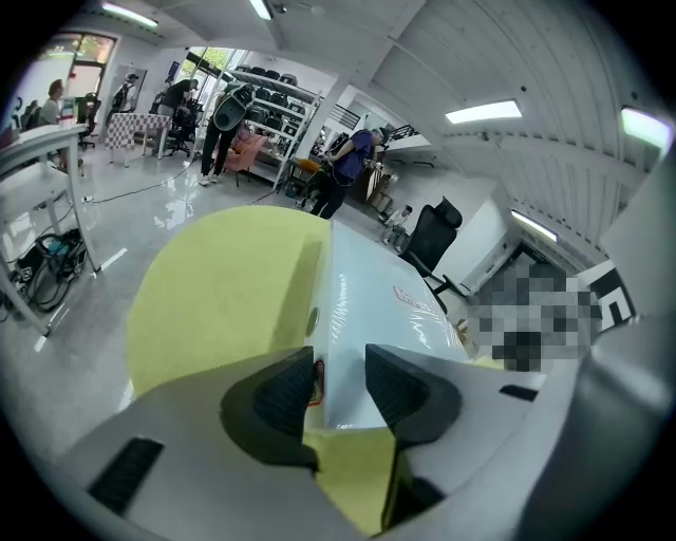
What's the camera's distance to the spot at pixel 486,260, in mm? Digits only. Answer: 3580
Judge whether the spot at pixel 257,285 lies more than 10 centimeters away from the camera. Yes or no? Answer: yes
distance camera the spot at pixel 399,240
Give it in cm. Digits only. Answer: 384.7
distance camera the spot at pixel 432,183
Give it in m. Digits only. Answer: 4.014
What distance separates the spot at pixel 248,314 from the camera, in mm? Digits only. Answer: 144
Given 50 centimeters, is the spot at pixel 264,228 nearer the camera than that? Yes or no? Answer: yes
